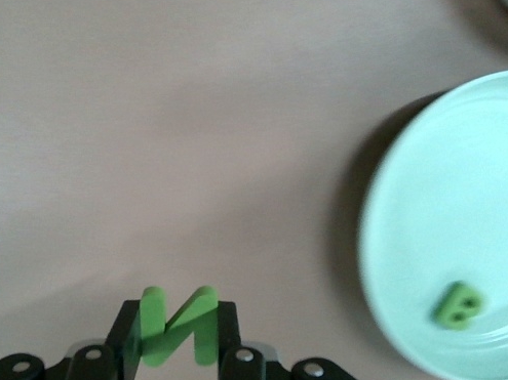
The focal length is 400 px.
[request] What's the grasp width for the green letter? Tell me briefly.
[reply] I'd say 3.2 centimeters.
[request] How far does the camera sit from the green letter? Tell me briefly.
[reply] Close to 25.9 centimeters.
